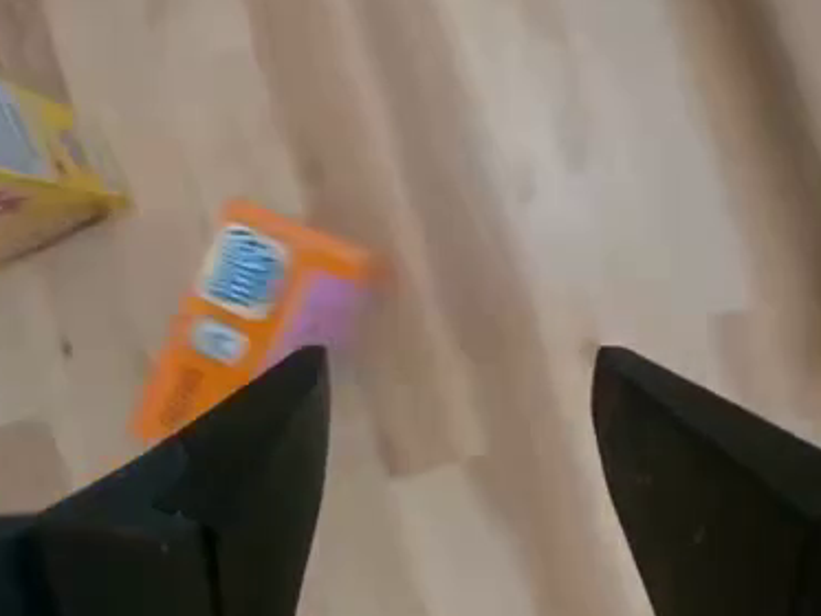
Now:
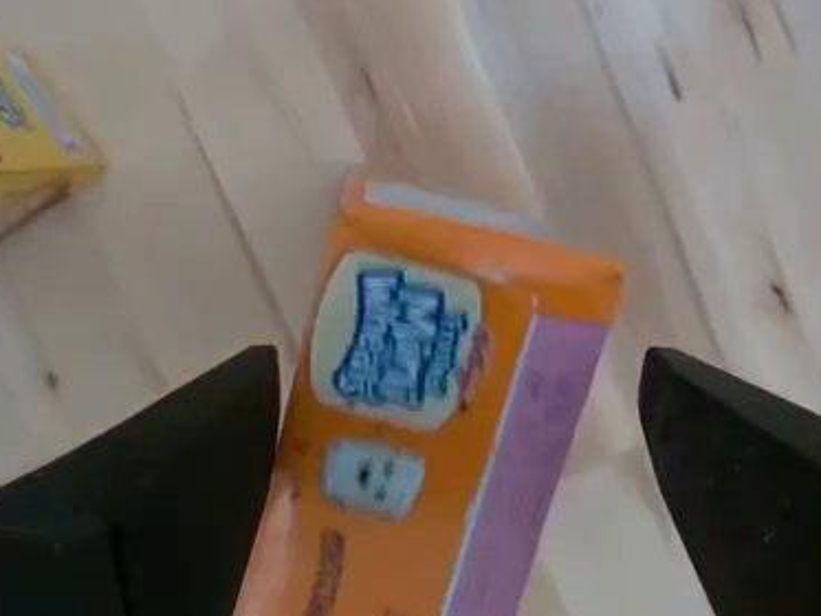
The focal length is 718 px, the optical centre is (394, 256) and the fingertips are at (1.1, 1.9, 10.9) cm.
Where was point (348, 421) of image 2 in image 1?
[211, 308]
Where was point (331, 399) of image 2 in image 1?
[204, 294]
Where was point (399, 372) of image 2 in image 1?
[242, 286]
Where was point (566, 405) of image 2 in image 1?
[338, 327]
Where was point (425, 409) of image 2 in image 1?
[253, 308]
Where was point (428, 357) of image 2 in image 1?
[258, 281]
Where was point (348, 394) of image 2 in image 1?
[213, 293]
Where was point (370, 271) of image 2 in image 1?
[236, 233]
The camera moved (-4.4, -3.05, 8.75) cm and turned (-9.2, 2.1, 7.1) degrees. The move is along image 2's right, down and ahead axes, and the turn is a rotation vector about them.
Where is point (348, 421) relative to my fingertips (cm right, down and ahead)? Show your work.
Same point in image 1: (211, 308)
Lens distortion: small
Without the rotation = (211, 308) rotated by (9.2, -2.1, -7.1) degrees = (184, 217)
Disparity in y = 217 - 421 = -204 px
Pixels from centre = 217 - 256 = -39 px
Depth = (focal length × move down - pixels from centre × move ahead) / disparity = (718 × (-3.05) - (-39) × 8.75) / (-204) = (-2189.9 - (-341.25)) / (-204) = -1848.65 / (-204) = 9.1 cm
Right of the camera = (x - centre x) × depth / focal length = (348 - 394) × 9.1 / 718 = -0.6 cm
Down from the camera = (y - centre y) × depth / focal length = (421 - 256) × 9.1 / 718 = 2.1 cm
Offset = (right, down, depth) - fingertips = (-0.6, 2.1, 9.1) - (1.1, 1.9, 10.9) = (-1.7, 0.2, -1.8) cm
Between the fingers? yes
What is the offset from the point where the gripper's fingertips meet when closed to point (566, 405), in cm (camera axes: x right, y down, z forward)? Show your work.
Same point in image 1: (338, 327)
Lens distortion: small
Without the rotation = (338, 327) rotated by (9.2, -2.1, -7.1) degrees = (314, 220)
Disparity in x = 314 - 566 = -252 px
Pixels from centre = 314 - 394 = -80 px
Depth = (focal length × move right - pixels from centre × move ahead) / disparity = (718 × (-4.4) - (-80) × 8.75) / (-252) = (-3159.2 - (-700)) / (-252) = -2459.2 / (-252) = 9.8 cm
Right of the camera = (x - centre x) × depth / focal length = (566 - 394) × 9.8 / 718 = 2.3 cm
Down from the camera = (y - centre y) × depth / focal length = (405 - 256) × 9.8 / 718 = 2.0 cm
Offset = (right, down, depth) - fingertips = (2.3, 2.0, 9.8) - (1.1, 1.9, 10.9) = (1.2, 0.1, -1.1) cm
Between the fingers? yes
